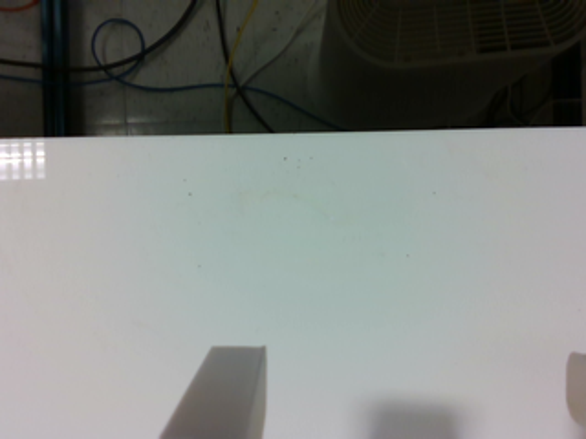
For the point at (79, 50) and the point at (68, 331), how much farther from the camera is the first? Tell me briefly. Approximately 995 millimetres.
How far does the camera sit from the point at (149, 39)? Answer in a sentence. Its depth is about 1316 millimetres.
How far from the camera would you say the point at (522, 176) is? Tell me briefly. Estimated at 320 millimetres.
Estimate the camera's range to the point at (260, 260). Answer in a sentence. That's 320 millimetres.
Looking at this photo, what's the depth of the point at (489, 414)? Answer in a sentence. Its depth is about 321 millimetres.
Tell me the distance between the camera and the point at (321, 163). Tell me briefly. Approximately 320 millimetres.
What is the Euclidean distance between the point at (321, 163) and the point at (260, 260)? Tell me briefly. roughly 65 millimetres
